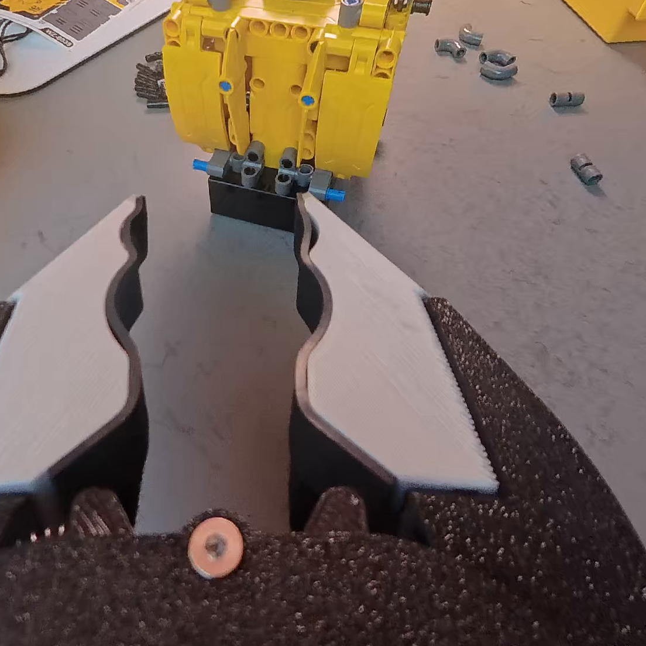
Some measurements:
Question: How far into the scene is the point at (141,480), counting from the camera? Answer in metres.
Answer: Its depth is about 0.170 metres.

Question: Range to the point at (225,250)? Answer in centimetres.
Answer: That's 22.3 centimetres.

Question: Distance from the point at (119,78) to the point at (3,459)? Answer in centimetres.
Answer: Best guess: 30.1 centimetres.

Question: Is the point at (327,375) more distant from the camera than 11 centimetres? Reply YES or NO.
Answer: NO

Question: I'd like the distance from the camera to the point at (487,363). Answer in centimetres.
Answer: Somewhere near 9.0 centimetres.

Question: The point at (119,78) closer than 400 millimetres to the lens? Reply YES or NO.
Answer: YES

